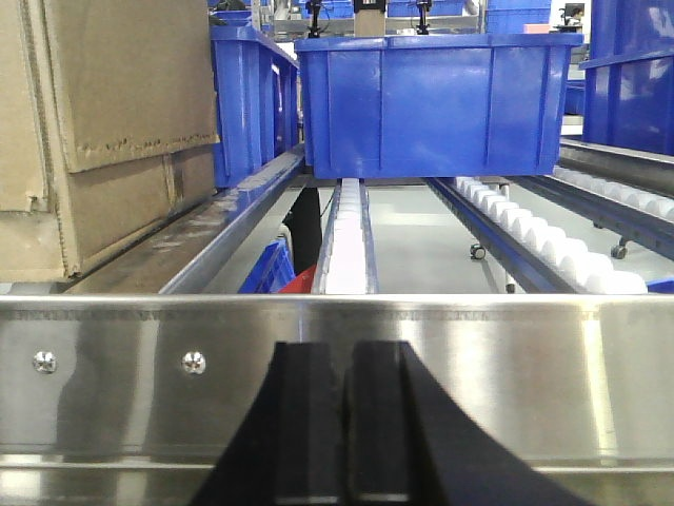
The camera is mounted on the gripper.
Input: distance from camera to pixel column 497, row 179? Roughly is fine.
Output: 0.78 meters
Input: Guess how far pixel column 236, row 456 is from the lens. Roughly is fine.
Output: 0.08 meters
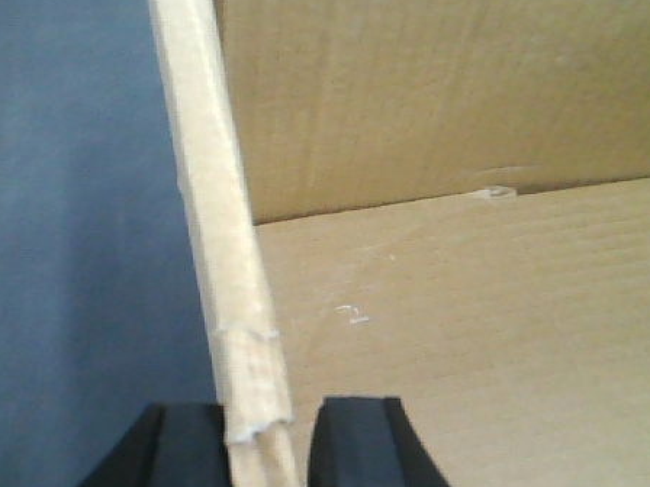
Input: distance from camera to pixel column 511, row 484? Roughly is fine.
Output: 0.29 meters
Input: Guess how far pixel column 592, row 199 is from the lens. Roughly is fine.
Output: 0.37 meters
